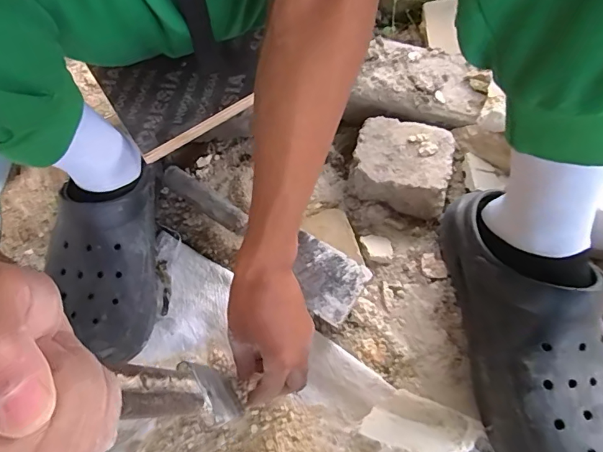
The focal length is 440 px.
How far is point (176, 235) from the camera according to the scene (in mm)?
518

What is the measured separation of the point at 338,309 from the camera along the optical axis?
0.457 meters

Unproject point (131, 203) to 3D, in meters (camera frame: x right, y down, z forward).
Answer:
(-0.176, -0.025, 0.439)

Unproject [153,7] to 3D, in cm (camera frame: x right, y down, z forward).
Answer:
(-12.2, -18.0, 33.4)

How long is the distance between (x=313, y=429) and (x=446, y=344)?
153mm

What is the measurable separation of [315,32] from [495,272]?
0.859 feet

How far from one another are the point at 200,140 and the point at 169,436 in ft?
1.129

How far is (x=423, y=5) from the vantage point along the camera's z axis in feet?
2.091

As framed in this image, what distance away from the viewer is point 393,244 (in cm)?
50.6

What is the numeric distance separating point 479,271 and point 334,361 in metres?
0.161

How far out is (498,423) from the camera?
394 millimetres

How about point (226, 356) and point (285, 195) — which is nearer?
point (285, 195)

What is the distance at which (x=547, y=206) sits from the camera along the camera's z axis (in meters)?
0.361

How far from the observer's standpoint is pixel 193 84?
45.5cm

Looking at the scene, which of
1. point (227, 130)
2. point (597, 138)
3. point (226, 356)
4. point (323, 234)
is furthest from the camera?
point (227, 130)

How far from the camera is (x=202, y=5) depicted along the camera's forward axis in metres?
0.364

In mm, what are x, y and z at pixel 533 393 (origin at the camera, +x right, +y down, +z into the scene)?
(175, 126, 371)

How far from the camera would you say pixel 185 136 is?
1.409 ft

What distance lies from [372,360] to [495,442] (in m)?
0.116

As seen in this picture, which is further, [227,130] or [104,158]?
[227,130]

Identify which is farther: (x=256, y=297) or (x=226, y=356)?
(x=226, y=356)

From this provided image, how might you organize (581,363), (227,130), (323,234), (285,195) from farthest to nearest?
(227,130)
(323,234)
(581,363)
(285,195)

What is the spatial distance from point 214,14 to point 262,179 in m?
0.179
